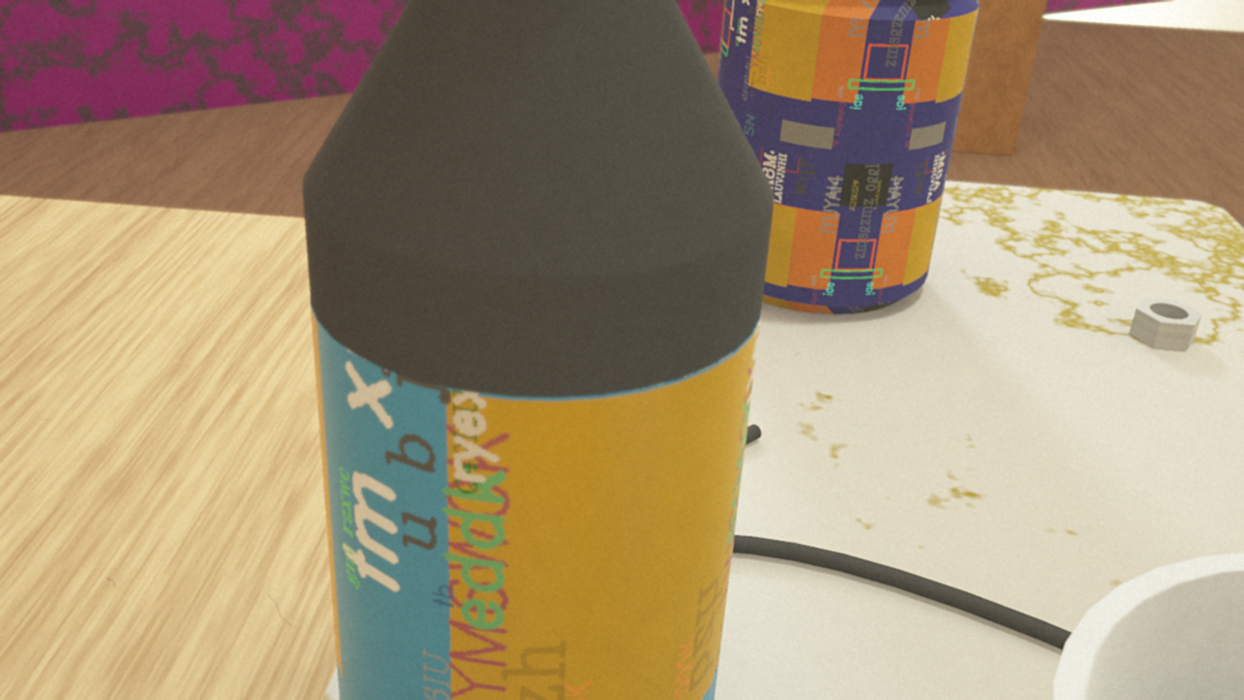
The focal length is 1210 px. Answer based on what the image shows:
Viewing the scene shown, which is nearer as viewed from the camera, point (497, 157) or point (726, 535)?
point (497, 157)

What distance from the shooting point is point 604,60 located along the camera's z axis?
0.152 meters

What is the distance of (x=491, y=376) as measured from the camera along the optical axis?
15.5cm

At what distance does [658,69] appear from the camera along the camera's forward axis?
0.156 metres

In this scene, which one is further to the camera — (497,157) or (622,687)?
(622,687)

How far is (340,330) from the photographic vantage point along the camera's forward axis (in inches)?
6.51

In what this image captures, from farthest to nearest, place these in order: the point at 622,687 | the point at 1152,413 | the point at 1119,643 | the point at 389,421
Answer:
the point at 1152,413 > the point at 622,687 > the point at 389,421 > the point at 1119,643

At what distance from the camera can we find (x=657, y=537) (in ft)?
0.572

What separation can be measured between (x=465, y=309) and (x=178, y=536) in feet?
0.577

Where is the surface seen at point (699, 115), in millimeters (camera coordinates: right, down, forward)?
(10, -31, 161)

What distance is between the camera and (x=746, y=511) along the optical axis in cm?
31.4

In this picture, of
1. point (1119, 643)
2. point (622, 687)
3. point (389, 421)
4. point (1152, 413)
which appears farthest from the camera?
point (1152, 413)

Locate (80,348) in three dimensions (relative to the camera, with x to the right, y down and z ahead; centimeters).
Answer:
(-16.8, 0.0, 37.4)

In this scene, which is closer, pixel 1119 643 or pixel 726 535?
pixel 1119 643

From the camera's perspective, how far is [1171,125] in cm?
340.8

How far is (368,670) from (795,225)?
250 millimetres

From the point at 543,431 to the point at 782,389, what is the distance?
0.728 ft

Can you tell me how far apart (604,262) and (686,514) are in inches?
1.79

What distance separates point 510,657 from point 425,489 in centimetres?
3.0

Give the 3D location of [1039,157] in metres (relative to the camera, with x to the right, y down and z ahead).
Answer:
(1.066, -0.490, 3.086)

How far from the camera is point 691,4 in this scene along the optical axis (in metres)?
3.724

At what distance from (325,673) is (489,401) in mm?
126

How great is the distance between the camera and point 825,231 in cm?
40.1
